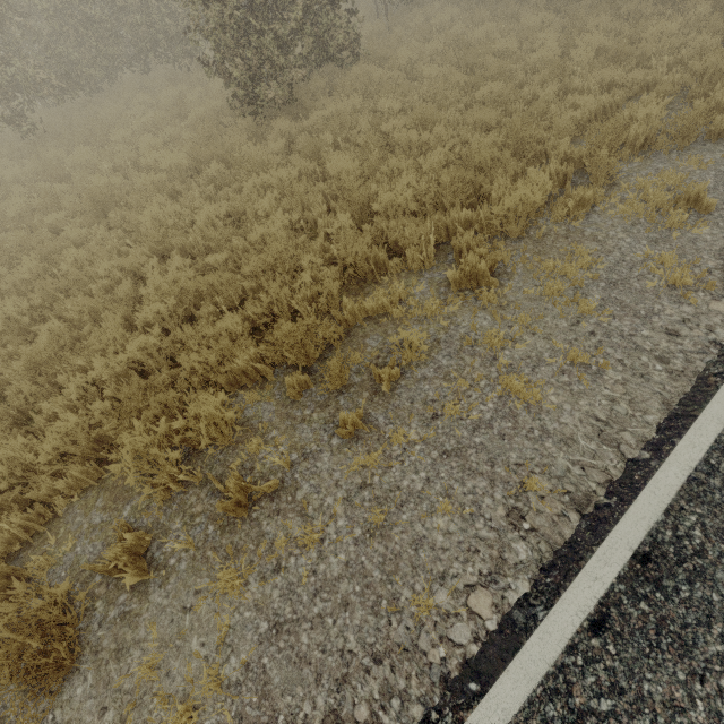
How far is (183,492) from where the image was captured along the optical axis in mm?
3699

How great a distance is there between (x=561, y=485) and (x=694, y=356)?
198 centimetres

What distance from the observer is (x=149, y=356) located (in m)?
4.84

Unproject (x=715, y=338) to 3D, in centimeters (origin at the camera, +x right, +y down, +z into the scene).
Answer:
(355, -23, 363)

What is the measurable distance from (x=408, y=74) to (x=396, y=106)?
3325 mm

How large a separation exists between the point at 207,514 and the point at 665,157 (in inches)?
321

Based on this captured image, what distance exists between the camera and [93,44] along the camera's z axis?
39.8 feet

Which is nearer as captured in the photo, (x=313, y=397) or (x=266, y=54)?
(x=313, y=397)

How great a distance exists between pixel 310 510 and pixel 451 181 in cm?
518

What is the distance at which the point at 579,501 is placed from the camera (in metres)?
2.98

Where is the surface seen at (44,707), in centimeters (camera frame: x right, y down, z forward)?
(-246, 268, 280)

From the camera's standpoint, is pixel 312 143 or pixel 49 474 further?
pixel 312 143

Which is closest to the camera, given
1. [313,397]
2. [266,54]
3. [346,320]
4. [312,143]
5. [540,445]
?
[540,445]

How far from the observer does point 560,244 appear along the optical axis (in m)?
4.93

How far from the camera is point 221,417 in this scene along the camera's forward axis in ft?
12.3

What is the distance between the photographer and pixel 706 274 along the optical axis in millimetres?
4176

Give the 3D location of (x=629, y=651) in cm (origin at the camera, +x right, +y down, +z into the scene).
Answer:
(169, 183, 229)

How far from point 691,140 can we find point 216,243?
7751 mm

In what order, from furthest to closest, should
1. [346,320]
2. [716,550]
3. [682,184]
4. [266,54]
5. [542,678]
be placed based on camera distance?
1. [266,54]
2. [682,184]
3. [346,320]
4. [716,550]
5. [542,678]

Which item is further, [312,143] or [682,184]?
[312,143]

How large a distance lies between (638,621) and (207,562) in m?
3.31

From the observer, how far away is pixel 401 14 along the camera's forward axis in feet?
46.6

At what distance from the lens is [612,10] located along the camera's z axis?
9.84 metres
